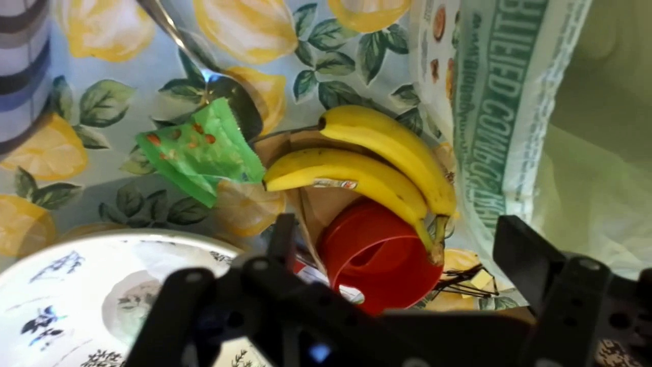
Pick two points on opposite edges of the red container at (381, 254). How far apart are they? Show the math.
Physical size: about 13.5 cm
Opposite edges: (332, 221), (420, 299)
Size in pixels = sqrt((420 - 332)^2 + (299 - 221)^2) = 118 px
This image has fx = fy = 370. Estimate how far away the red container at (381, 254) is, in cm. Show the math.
Depth = focal length * physical size / size in pixels = 370 * 13.5 / 118 = 42.3 cm
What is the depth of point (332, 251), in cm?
38.2
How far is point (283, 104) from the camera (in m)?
0.347
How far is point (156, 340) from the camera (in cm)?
8.5
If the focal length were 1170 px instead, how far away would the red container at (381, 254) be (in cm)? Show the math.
Depth = focal length * physical size / size in pixels = 1170 * 13.5 / 118 = 133.9 cm
